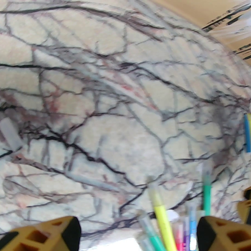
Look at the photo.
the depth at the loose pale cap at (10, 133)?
The loose pale cap at (10, 133) sits about 16.4cm away.
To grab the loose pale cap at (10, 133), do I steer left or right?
Left, I think.
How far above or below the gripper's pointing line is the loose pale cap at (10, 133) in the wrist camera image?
Moving 0.9cm up aligns it.
